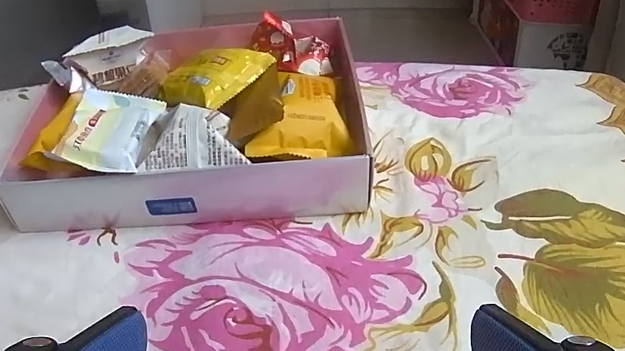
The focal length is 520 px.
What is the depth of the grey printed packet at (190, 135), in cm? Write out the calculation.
True size ≈ 4.2 cm
Endpoints: (188, 105), (193, 170)
Apparent size = √((193 - 188)² + (170 - 105)²) = 65 px
Distance = focal length · true size / apparent size = 520 · 4.2 / 65 = 33.6 cm
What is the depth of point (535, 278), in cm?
28.6
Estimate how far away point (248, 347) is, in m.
0.26
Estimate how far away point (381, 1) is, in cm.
125.9
